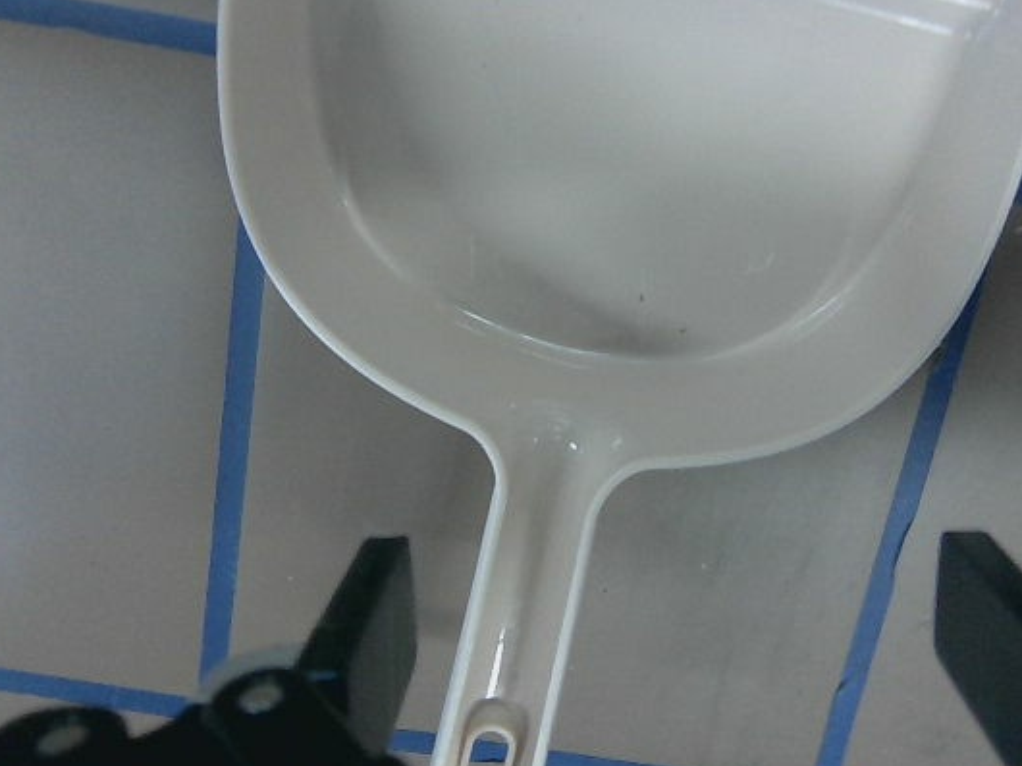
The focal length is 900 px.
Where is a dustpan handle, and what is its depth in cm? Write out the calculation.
Location: (552, 475)
Edges: (502, 740), (564, 428)
Size in the image = sqrt((564 - 502)^2 + (740 - 428)^2) = 318 px
True size: about 9.0 cm
Distance from the camera = focal length * true size / size in the image = 900 * 9.0 / 318 = 25.5 cm
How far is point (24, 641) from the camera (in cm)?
32.4
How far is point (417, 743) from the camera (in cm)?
34.0
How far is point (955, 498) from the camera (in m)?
0.324
